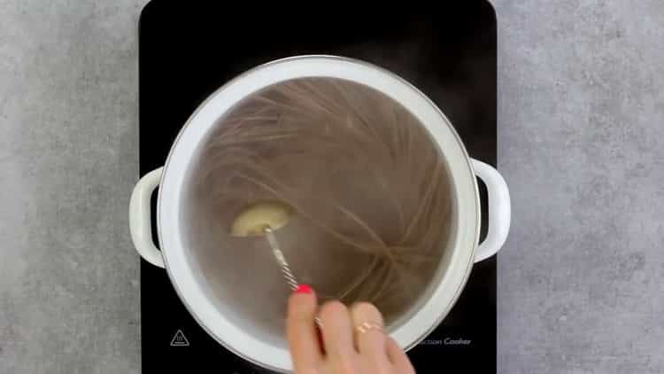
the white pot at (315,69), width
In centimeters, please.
Looks like 29.8 cm.
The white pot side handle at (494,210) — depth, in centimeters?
73.4 cm.
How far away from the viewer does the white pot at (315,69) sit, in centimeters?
I'd say 71.8 cm.
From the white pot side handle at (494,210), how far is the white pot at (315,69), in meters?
Best guess: 0.181 m.
